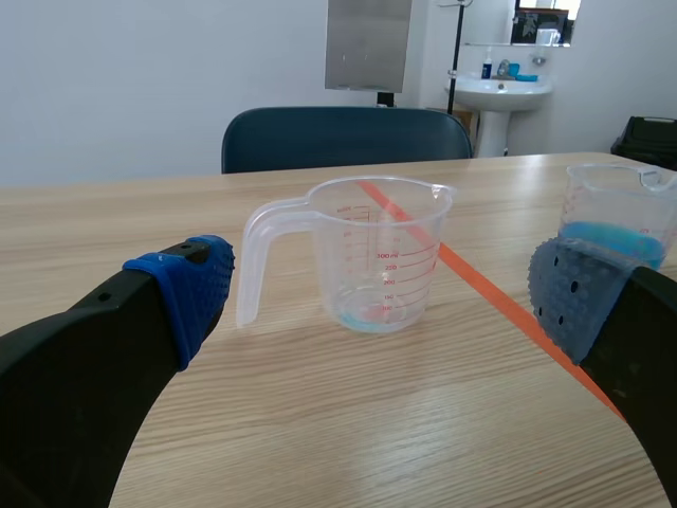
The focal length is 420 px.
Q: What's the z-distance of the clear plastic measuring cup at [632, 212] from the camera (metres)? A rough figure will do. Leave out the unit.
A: 0.30
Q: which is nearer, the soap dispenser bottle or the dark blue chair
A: dark blue chair
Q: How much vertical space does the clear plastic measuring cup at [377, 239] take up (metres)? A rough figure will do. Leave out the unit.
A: 0.09
